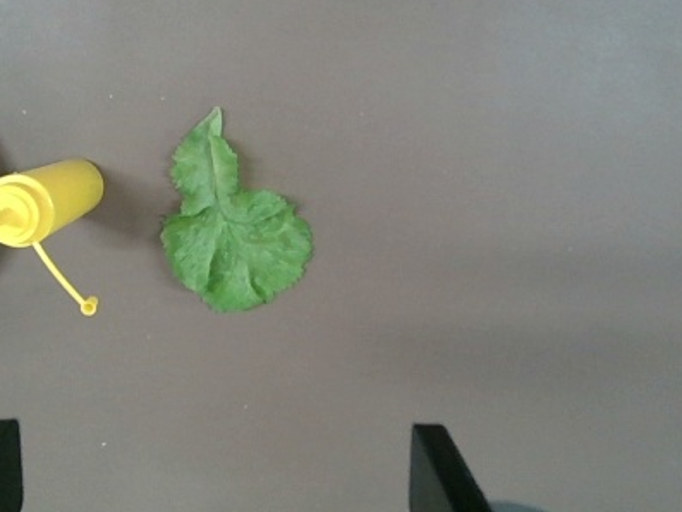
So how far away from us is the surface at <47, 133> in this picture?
It's about 525 mm away.
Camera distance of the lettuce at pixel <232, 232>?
Estimated at 552 mm.
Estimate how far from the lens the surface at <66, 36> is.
Maybe 507 mm.
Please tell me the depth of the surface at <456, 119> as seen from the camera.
Depth: 557 mm.
